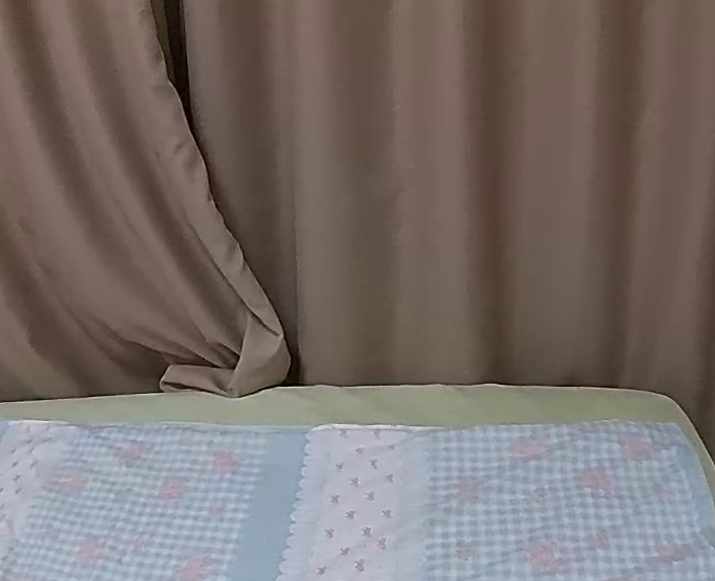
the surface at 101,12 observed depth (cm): 80.3
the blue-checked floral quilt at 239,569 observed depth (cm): 69.3
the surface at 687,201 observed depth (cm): 83.1
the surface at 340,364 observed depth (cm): 105.4
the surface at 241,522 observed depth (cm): 76.2
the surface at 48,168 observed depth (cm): 90.1
